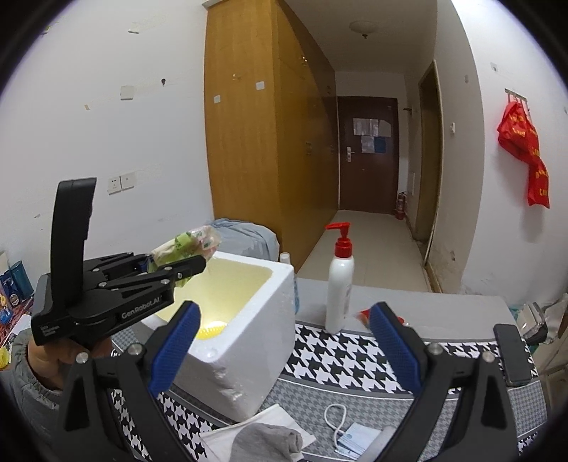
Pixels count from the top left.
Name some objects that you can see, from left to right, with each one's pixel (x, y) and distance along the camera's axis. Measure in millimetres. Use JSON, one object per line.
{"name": "white styrofoam box", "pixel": [232, 372], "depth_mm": 168}
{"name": "gray cloth", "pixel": [245, 238], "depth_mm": 1401}
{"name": "wooden wardrobe", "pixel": [270, 99], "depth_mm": 1176}
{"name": "clear plastic bottle", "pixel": [284, 257], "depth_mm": 391}
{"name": "white pump bottle", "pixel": [342, 267], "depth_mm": 323}
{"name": "brown door", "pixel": [369, 146], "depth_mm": 3208}
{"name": "red fire extinguisher", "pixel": [400, 210], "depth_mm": 3212}

